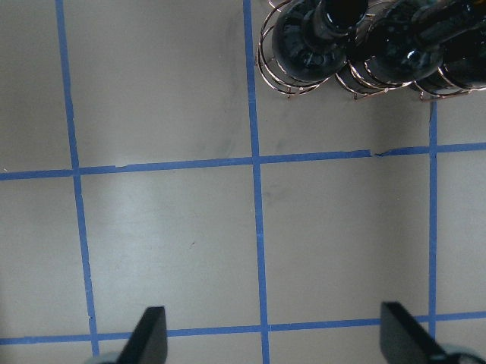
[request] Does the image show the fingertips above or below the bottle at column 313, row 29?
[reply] below
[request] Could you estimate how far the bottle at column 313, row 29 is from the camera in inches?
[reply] 11.1
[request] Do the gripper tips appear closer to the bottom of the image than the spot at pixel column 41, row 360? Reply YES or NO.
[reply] NO
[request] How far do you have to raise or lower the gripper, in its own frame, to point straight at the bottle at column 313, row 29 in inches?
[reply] 6.7 up
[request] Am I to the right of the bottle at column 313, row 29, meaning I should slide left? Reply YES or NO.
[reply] NO
